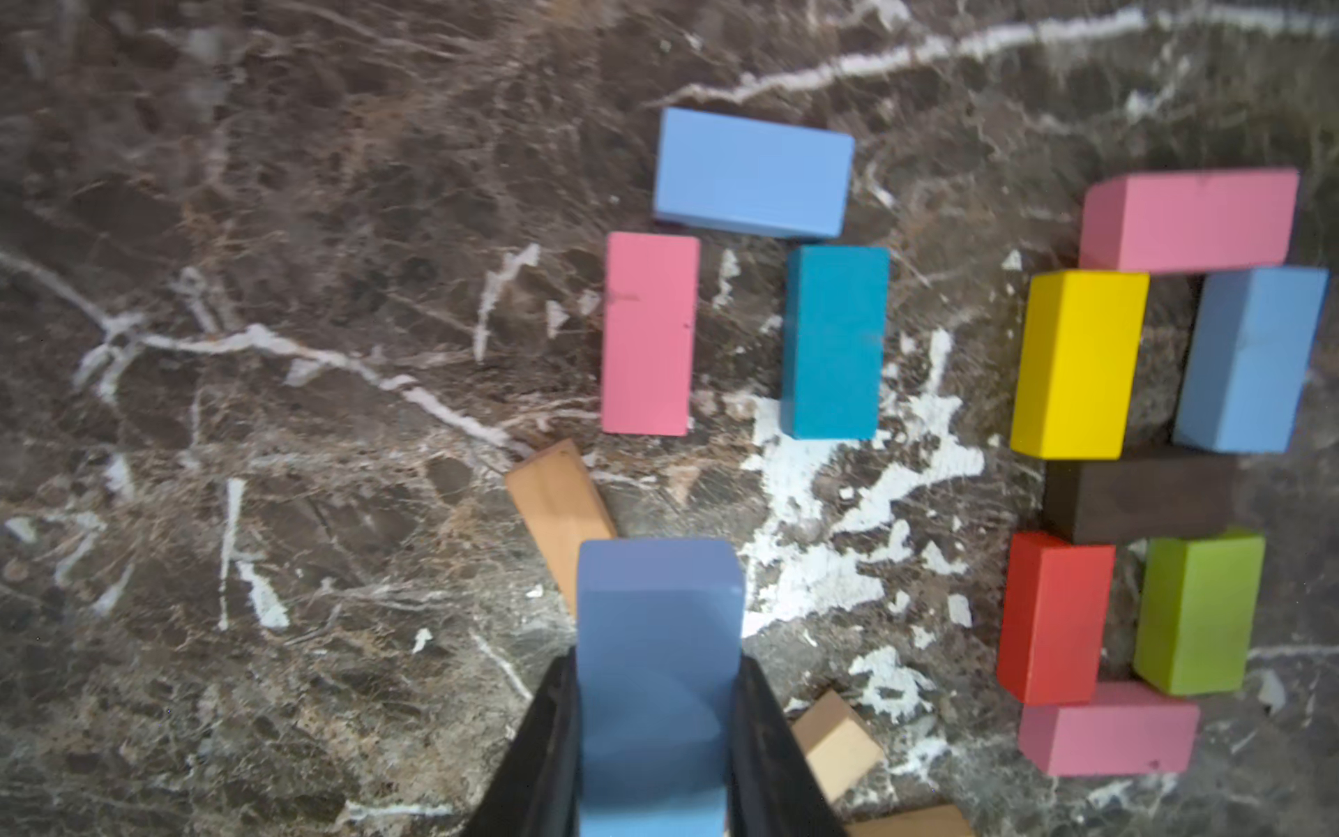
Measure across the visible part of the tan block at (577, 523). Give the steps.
Real span ≈ 2.6 cm
Edges: (537, 544), (605, 509)
Span in pixels = √((605 - 537)² + (544 - 509)²) = 76 px
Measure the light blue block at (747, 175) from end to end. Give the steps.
Real span ≈ 6.0 cm
Edges: (658, 163), (847, 190)
Span in pixels = √((847 - 658)² + (190 - 163)²) = 191 px
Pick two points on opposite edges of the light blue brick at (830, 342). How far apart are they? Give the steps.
Real span ≈ 3.2 cm
Edges: (784, 340), (882, 346)
Span in pixels = √((882 - 784)² + (346 - 340)²) = 98 px
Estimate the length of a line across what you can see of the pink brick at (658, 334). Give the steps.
Real span ≈ 2.9 cm
Edges: (605, 332), (693, 336)
Span in pixels = √((693 - 605)² + (336 - 332)²) = 88 px
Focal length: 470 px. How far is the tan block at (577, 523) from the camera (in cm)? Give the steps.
Depth = focal length · real span / span in pixels = 470 · 2.6 / 76 = 16.1 cm
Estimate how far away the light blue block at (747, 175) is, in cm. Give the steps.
Depth = focal length · real span / span in pixels = 470 · 6.0 / 191 = 14.8 cm
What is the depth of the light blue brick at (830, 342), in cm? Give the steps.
Depth = focal length · real span / span in pixels = 470 · 3.2 / 98 = 15.3 cm
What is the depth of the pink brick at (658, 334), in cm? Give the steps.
Depth = focal length · real span / span in pixels = 470 · 2.9 / 88 = 15.5 cm
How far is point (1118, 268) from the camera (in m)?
0.16
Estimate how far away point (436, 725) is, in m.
0.18
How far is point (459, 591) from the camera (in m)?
0.18
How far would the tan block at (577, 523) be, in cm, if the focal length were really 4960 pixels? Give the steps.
Depth = focal length · real span / span in pixels = 4960 · 2.6 / 76 = 169.7 cm
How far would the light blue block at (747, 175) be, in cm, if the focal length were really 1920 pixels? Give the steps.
Depth = focal length · real span / span in pixels = 1920 · 6.0 / 191 = 60.3 cm
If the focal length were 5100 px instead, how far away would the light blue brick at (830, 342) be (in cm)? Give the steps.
Depth = focal length · real span / span in pixels = 5100 · 3.2 / 98 = 166.5 cm
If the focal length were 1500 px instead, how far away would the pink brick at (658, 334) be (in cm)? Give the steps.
Depth = focal length · real span / span in pixels = 1500 · 2.9 / 88 = 49.4 cm
